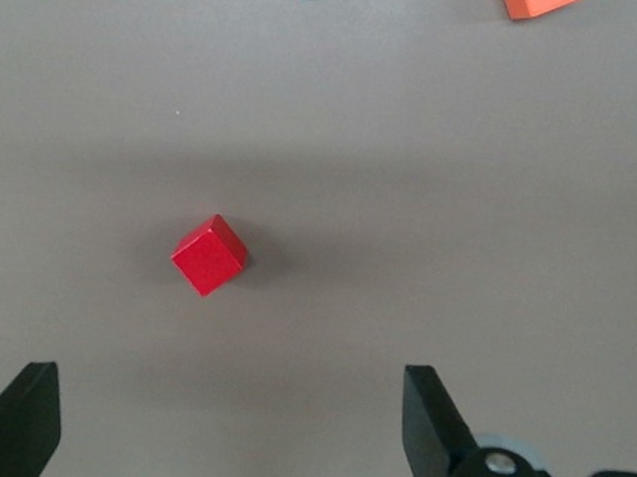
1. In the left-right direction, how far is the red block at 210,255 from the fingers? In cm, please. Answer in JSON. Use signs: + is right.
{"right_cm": -4.4}
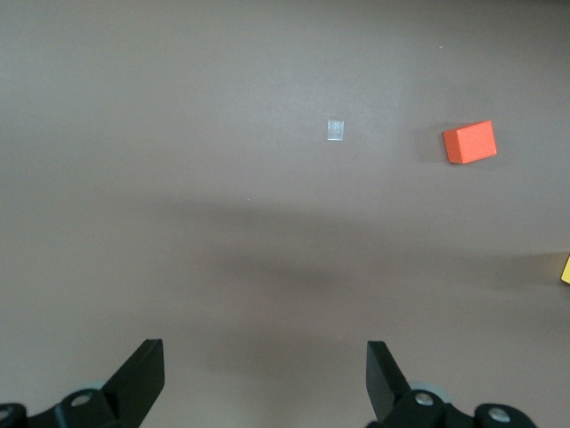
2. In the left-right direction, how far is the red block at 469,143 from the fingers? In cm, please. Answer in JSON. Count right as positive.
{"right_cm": 26.2}
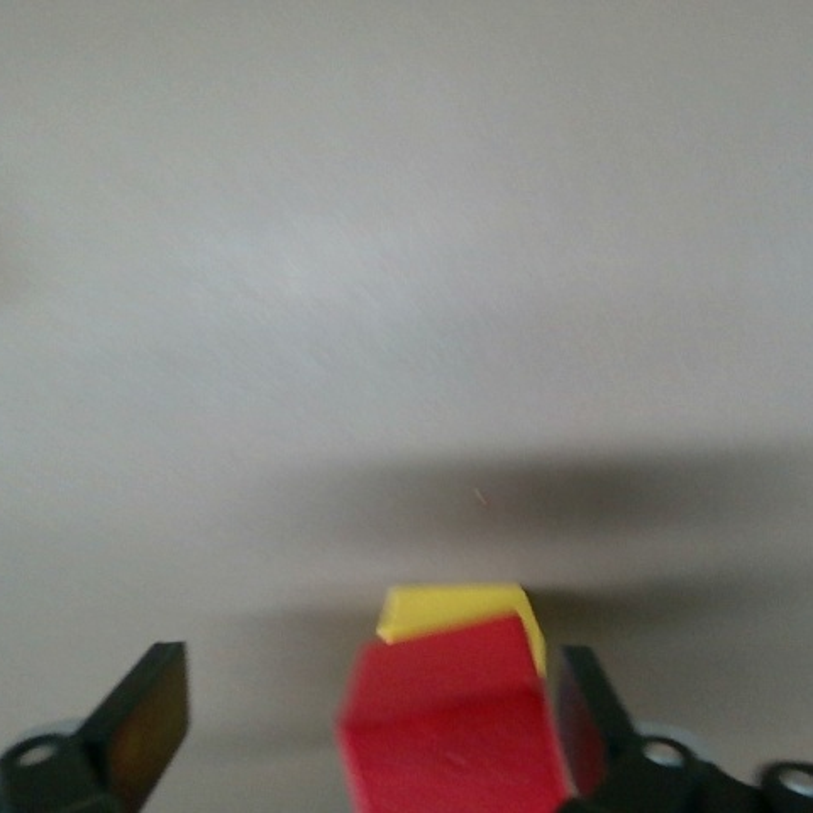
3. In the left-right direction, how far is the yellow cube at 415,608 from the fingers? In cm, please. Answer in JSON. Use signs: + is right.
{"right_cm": 1.0}
